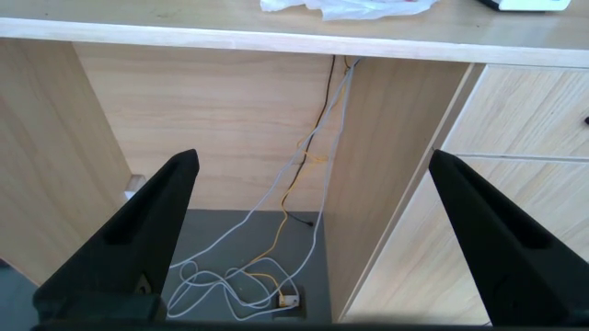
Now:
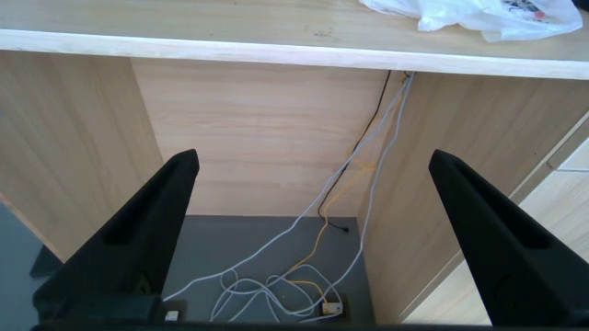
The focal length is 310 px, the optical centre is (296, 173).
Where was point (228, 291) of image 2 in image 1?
[187, 282]
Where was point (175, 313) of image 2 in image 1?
hidden
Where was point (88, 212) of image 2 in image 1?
[20, 199]
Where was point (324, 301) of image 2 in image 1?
[279, 293]
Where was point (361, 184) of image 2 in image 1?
[321, 178]
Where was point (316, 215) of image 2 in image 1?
[280, 209]
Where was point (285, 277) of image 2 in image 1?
[245, 269]
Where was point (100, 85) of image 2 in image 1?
[35, 75]
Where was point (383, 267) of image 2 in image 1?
[336, 260]
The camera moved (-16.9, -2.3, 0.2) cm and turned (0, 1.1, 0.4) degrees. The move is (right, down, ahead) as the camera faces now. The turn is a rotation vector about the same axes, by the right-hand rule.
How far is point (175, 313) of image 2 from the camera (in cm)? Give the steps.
Match in image 1: hidden, so can't triangulate
Depth ≈ 105.0 cm
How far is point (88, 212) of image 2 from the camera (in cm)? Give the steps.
Match in image 1: (20, 199)
Lens distortion: small
With the camera's turn undone = (20, 199) rotated by (0, -1.1, -0.4) degrees = (9, 201)
Parallax in x = 9 - 88 = -79 px
Pixels from centre = 9 - 296 = -287 px
Depth = (focal length · move right - pixels from centre · move ahead) / parallax = (310 · (-16.9) - (-287) · 0.2) / (-79) = (-5239 - (-57.4)) / (-79) = -5181.6 / (-79) = 65.6 cm
